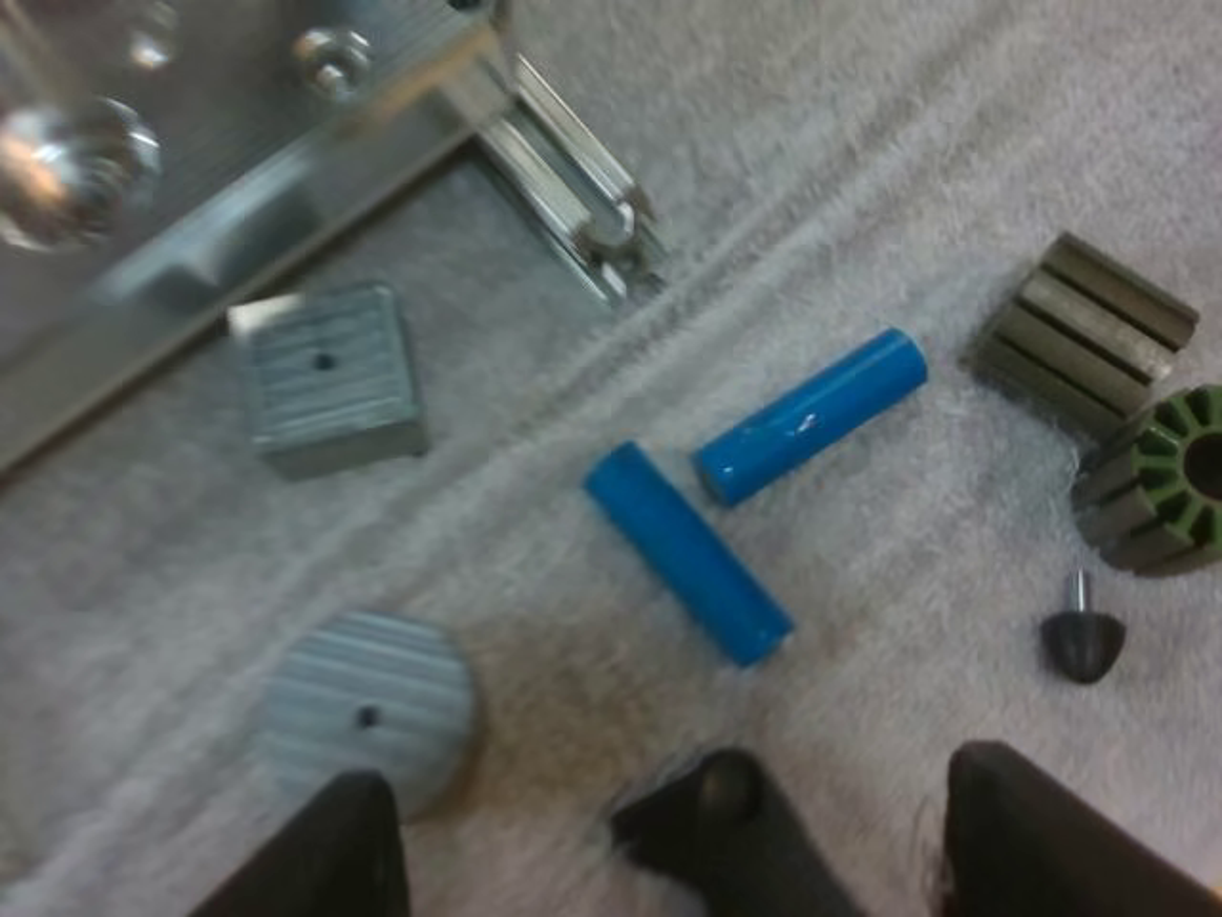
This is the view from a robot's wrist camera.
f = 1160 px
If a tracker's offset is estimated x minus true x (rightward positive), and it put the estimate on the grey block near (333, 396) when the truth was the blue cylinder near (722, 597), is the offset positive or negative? negative
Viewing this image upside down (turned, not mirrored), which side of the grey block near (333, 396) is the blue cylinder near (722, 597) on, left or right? left
